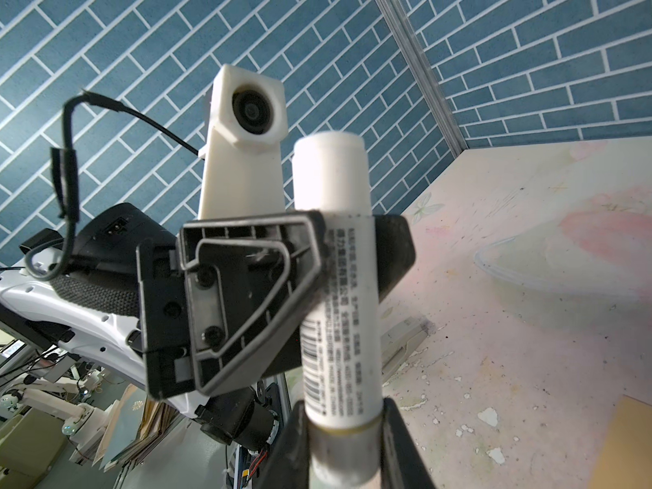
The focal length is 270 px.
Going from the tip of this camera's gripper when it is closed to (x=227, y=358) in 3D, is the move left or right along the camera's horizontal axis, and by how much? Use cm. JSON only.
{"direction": "left", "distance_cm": 3.9}

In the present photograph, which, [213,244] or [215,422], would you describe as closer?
[213,244]

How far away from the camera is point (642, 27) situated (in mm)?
358

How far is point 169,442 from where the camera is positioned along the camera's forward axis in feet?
2.377

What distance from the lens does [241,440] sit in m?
0.447

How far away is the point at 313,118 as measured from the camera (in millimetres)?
695

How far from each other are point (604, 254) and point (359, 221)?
423mm

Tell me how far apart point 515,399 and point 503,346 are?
0.063m

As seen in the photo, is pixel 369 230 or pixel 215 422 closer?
pixel 369 230

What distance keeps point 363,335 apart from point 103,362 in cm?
43.0

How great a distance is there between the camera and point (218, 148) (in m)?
0.146

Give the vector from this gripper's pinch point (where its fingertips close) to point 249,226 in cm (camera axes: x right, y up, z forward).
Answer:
(-3.0, 6.0, 0.3)

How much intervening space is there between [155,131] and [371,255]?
69.3cm

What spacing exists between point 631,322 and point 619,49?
1.259ft

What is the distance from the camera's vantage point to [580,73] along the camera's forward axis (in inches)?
17.69

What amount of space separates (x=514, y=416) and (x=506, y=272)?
19.6cm

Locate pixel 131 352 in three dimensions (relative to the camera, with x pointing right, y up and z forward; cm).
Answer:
(-17.4, -9.2, 25.5)

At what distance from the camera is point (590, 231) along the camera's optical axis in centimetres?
35.8

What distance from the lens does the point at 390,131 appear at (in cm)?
75.4

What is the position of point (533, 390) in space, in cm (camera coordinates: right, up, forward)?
(22.5, -14.8, 27.9)

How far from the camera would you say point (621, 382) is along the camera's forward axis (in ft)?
0.780

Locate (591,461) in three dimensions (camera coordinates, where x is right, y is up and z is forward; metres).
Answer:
(0.230, -0.175, 0.217)

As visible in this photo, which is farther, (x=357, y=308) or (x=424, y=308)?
(x=424, y=308)

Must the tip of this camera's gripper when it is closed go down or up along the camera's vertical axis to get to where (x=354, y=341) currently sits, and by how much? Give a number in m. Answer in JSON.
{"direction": "up", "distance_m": 0.029}

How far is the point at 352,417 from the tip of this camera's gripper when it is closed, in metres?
0.020

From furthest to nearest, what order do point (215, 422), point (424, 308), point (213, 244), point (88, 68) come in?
point (88, 68)
point (424, 308)
point (215, 422)
point (213, 244)

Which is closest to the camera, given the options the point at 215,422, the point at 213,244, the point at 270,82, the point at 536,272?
the point at 213,244
